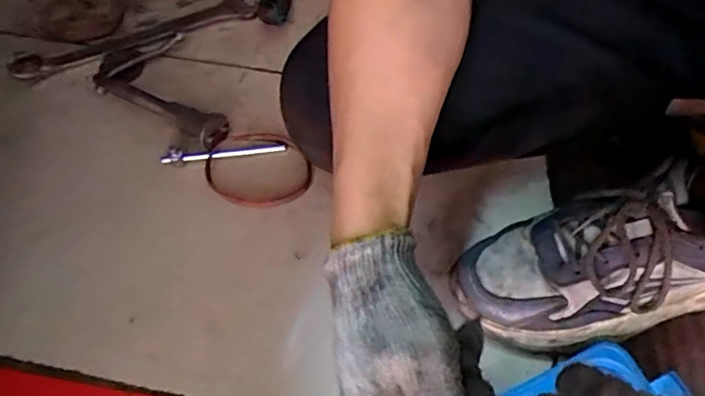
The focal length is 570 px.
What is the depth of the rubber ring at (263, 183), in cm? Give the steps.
Edges: (203, 169), (313, 169)
True size ≈ 9.9 cm
Size in pixels = 313 - 203 = 110 px
Depth = focal length · true size / size in pixels = 570 · 9.9 / 110 = 51.3 cm
